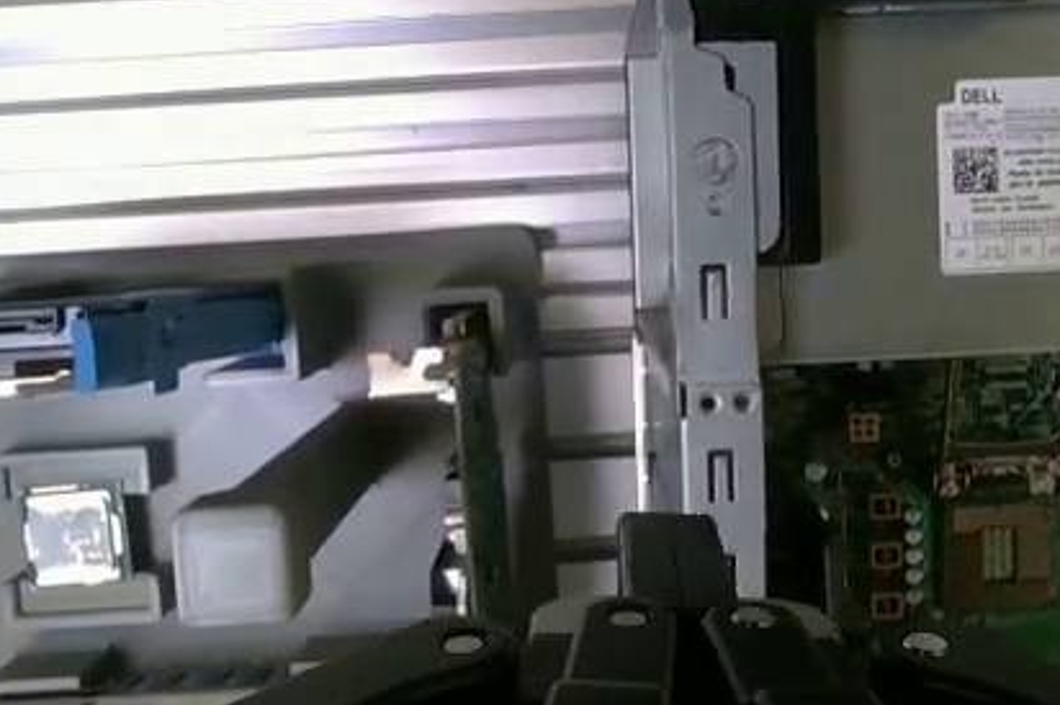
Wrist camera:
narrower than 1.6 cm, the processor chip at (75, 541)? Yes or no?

No

